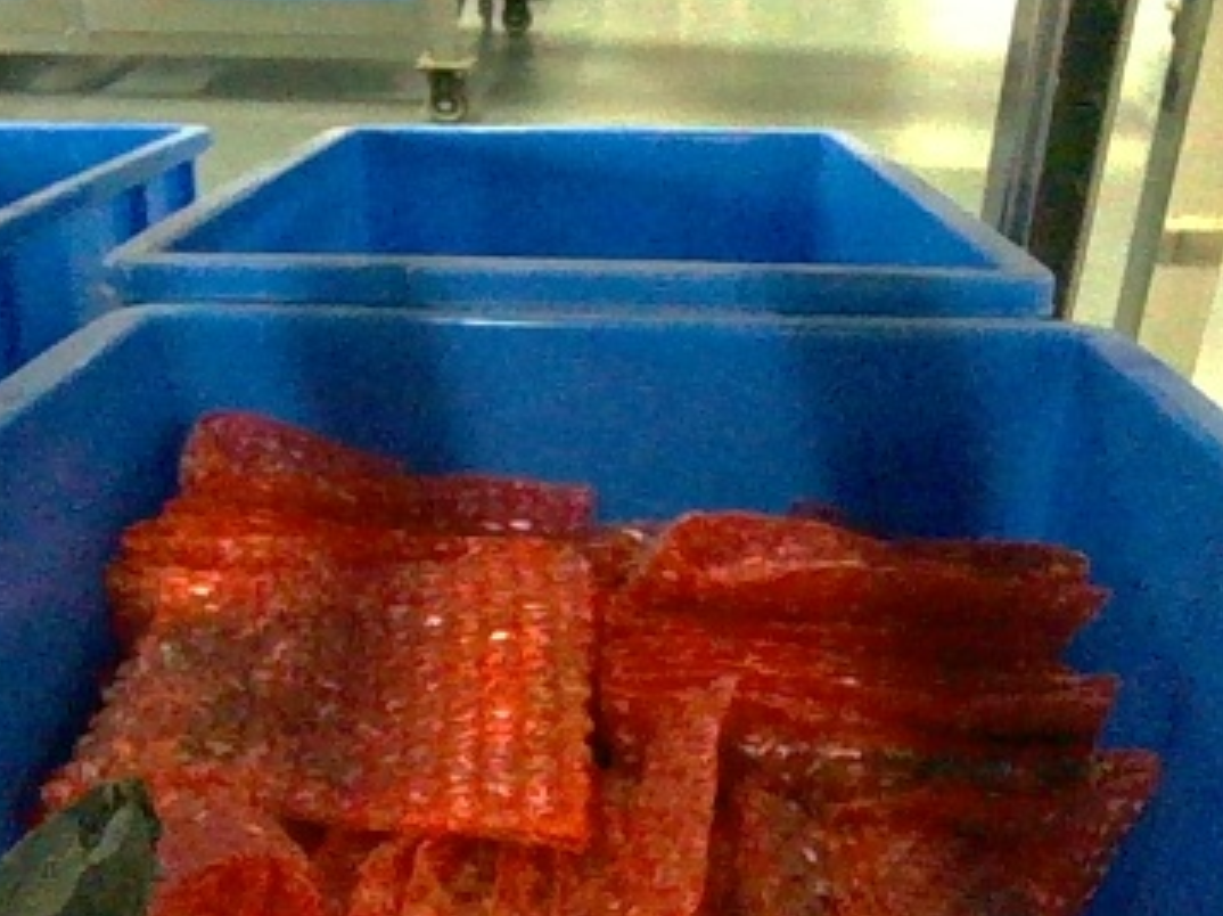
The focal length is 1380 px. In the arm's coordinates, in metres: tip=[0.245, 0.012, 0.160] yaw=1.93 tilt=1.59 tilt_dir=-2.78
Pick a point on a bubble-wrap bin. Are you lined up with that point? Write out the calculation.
Bubble-wrap bin: at (582, 859)
Spot straight below the gripper: below the picture
Gap right in the picture ≈ -0.008 m
Gap up in the picture ≈ 0.169 m
Picture right, in the arm's axes = (cos(yaw), sin(yaw)) = (cos(1.93), sin(1.93)) = (-0.352, 0.936)
Picture up, in the arm's axes = (-sin(yaw), cos(yaw)) = (-0.936, -0.352)
Move = gap right · picture right + gap up · picture up = -0.008 · (-0.352, 0.936) + 0.169 · (-0.936, -0.352) = (-0.155, -0.067) m
New position = tip + move = (0.245, 0.012) + (-0.155, -0.067) = (0.090, -0.055) m
Distance to move = √((-0.155)² + (-0.067)²) = 0.169 m
Lined up (within 0.02 m)? 0.169 ≥ 0.02, so no
